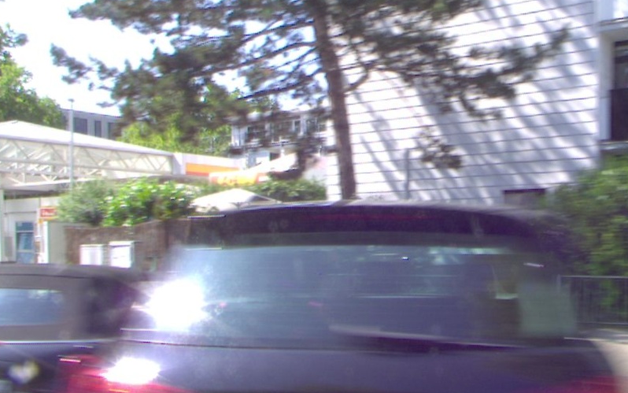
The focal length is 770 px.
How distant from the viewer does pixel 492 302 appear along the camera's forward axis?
240cm

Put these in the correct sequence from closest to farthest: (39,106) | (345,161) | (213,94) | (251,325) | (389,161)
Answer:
(251,325)
(213,94)
(345,161)
(389,161)
(39,106)

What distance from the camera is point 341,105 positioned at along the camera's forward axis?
18569 mm

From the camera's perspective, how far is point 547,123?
18.1 meters

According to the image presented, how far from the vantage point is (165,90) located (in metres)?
14.5

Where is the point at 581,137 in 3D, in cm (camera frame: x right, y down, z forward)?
(628, -134, 1757)

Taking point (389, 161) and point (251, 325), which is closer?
point (251, 325)

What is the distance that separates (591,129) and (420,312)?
54.1 ft

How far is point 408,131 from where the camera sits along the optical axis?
2068cm

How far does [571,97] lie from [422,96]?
13.7 ft

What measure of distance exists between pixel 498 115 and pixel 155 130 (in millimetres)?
8735

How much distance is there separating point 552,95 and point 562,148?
125 centimetres

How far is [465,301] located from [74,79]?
14568mm

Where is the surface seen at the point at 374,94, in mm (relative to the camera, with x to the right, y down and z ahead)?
(1746, -2669, 21461)

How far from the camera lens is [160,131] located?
47.0 ft

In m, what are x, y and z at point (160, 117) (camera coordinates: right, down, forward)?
(-2.65, -1.32, 14.29)

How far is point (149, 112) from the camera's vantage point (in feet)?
46.7

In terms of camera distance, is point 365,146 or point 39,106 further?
point 39,106

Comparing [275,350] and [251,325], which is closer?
[251,325]

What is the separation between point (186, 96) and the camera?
49.2 ft

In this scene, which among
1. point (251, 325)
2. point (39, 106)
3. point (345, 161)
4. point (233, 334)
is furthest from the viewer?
point (39, 106)

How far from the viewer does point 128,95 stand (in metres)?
15.0

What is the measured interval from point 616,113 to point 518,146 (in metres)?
2.51
